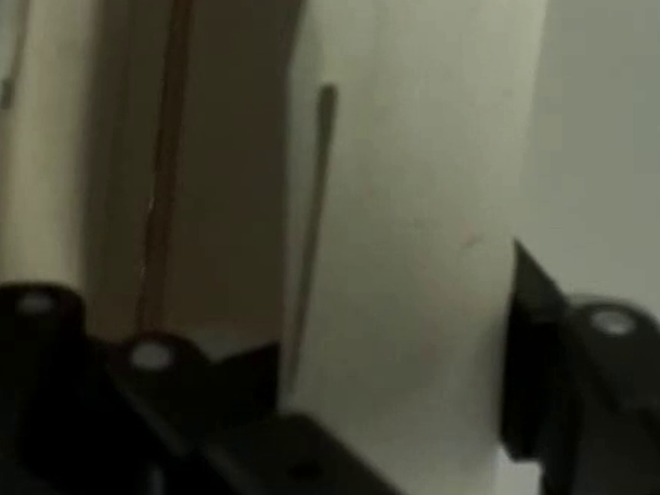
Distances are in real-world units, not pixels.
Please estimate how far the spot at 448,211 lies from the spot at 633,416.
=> 3.2 centimetres
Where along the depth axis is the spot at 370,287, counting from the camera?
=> 12.4 centimetres
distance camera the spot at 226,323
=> 15.3 centimetres
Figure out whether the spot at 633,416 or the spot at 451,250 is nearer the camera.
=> the spot at 633,416
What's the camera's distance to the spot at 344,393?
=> 12.2 centimetres
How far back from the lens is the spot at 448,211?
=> 12.5 centimetres
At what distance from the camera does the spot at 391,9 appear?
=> 11.6 centimetres
